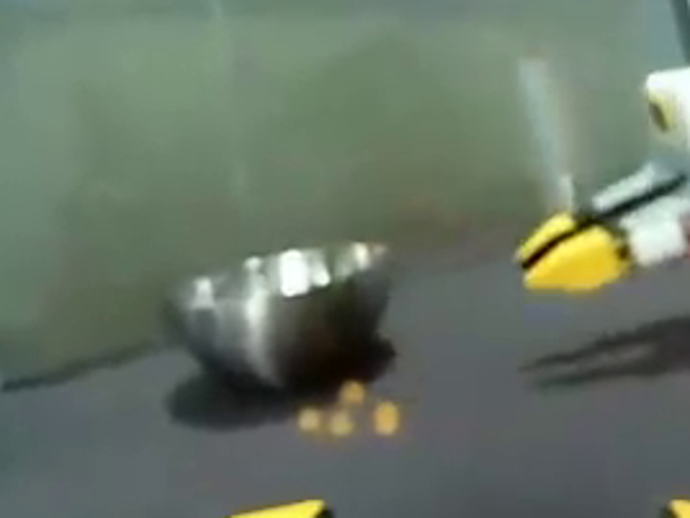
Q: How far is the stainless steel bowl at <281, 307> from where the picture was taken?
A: Roughly 362mm.
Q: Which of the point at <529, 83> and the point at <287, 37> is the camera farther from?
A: The point at <529, 83>.
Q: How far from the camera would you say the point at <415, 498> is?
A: Roughly 245mm.
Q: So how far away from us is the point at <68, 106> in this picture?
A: Roughly 633mm.
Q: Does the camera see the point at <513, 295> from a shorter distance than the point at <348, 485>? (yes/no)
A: No.
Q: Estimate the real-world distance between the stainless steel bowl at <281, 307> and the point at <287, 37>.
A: Roughly 548mm.
